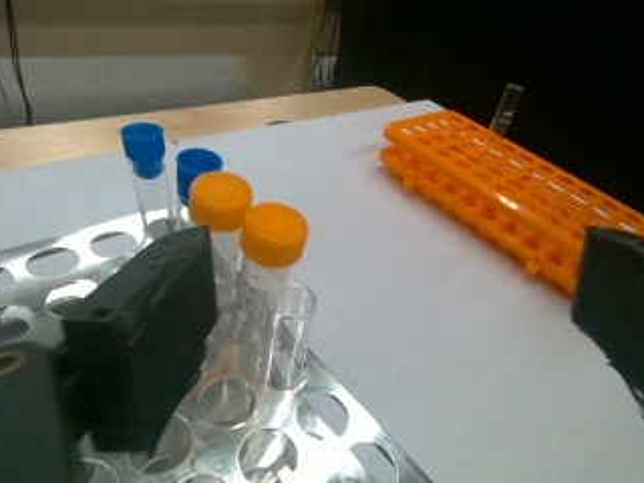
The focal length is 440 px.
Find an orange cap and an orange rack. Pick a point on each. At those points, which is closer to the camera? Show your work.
Orange cap: at (274, 234), depth: about 13.5 cm
Orange rack: at (506, 192), depth: about 37.8 cm
Compare the depths: 13.5 < 37.8
Closer: orange cap
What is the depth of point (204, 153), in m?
0.163
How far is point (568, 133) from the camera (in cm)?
107.5
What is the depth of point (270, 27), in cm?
167.4
